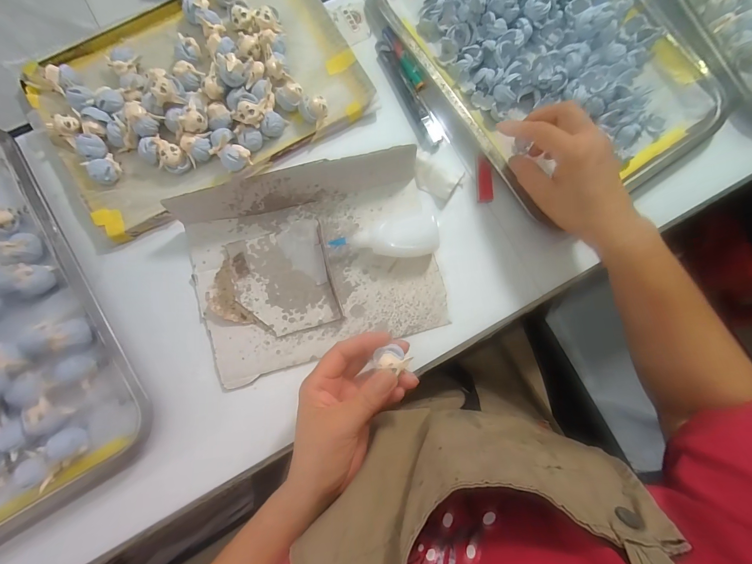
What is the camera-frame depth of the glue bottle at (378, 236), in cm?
33.5
